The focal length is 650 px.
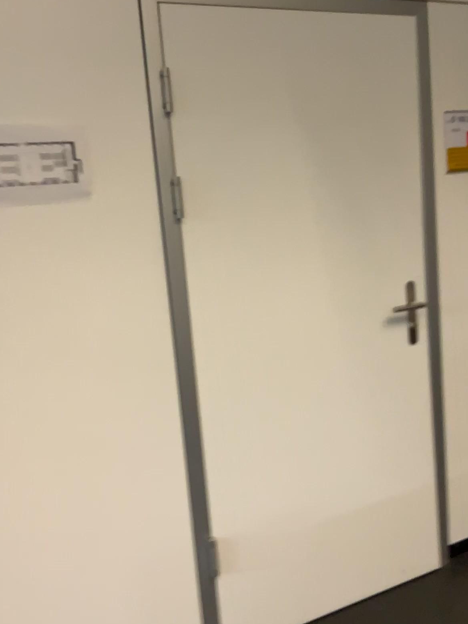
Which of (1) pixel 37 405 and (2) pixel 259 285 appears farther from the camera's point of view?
(2) pixel 259 285

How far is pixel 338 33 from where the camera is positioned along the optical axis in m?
2.10

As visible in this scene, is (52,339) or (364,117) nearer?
(52,339)

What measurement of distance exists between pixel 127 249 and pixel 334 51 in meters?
0.95

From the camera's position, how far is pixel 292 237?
2.11 meters

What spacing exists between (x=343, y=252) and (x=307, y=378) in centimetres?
44

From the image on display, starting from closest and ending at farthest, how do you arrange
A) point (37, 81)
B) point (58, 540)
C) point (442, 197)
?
point (37, 81)
point (58, 540)
point (442, 197)

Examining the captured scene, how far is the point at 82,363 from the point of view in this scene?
1822mm

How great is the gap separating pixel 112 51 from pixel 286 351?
1056 mm

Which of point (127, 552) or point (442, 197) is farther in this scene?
point (442, 197)

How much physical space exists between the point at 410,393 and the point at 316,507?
545mm

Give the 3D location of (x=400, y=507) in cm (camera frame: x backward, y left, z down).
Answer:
(-245, -63, 73)

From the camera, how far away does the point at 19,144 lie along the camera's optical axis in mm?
1681

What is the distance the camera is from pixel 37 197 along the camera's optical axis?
5.63 ft

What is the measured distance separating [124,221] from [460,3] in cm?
149

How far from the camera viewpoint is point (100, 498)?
1.89 m

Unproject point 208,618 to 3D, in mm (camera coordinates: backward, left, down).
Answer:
(-2100, 82, 991)

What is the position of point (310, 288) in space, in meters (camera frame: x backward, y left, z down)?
(-2.16, -0.26, -0.08)

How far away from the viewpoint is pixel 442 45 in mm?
2311

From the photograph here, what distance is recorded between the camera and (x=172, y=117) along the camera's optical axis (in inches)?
73.4

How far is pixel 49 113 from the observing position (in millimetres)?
1709

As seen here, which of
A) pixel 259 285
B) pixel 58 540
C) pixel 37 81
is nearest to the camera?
pixel 37 81

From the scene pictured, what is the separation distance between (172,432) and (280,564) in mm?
650
